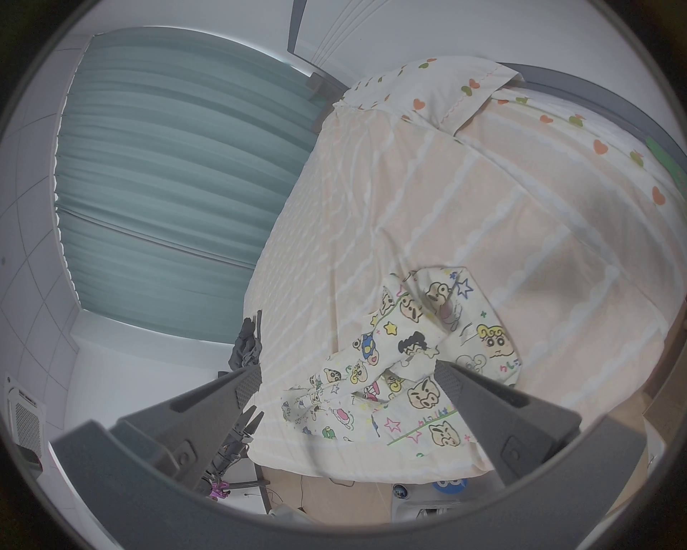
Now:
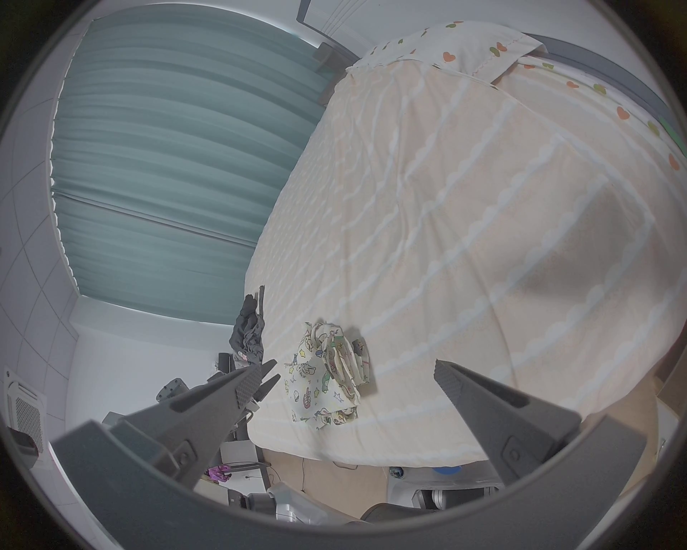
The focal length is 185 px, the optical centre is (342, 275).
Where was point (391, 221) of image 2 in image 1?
[366, 267]
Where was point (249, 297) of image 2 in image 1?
[248, 320]
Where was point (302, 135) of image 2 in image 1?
[298, 162]
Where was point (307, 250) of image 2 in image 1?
[299, 283]
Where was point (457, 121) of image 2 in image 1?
[422, 177]
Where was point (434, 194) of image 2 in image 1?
[400, 247]
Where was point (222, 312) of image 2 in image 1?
[222, 331]
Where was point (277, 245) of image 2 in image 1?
[273, 272]
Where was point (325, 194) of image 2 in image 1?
[315, 229]
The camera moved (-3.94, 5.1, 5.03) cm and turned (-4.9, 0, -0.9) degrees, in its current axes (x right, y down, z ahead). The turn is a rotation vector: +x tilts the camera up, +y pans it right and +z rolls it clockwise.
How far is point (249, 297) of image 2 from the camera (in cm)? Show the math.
In image 1: (248, 320)
Lens distortion: too large to triangulate
Depth ~ 108.5 cm
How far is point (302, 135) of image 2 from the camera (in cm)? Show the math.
In image 1: (298, 162)
Lens distortion: too large to triangulate
Depth ~ 120.6 cm
